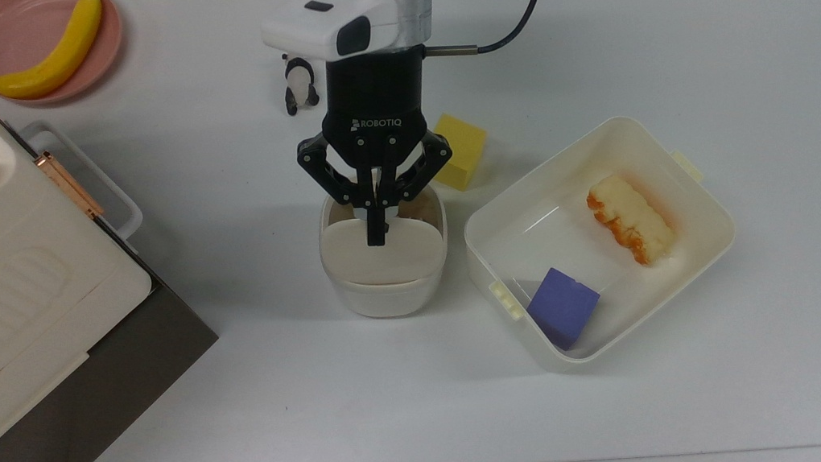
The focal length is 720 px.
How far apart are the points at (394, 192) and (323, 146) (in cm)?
7.1
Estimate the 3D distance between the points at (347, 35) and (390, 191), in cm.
15.9
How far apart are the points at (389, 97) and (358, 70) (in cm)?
3.1
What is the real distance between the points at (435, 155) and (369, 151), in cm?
5.3
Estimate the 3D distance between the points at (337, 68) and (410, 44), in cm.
5.7
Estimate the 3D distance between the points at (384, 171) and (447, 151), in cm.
5.4
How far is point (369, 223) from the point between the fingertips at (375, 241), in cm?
2.7
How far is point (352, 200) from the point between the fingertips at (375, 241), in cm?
4.9
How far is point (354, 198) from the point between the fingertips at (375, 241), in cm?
5.0
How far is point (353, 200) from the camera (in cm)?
59.6
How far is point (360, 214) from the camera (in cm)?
60.3
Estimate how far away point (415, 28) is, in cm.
51.7
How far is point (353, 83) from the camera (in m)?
0.528
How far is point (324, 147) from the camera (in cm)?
57.5
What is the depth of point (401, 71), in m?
0.530
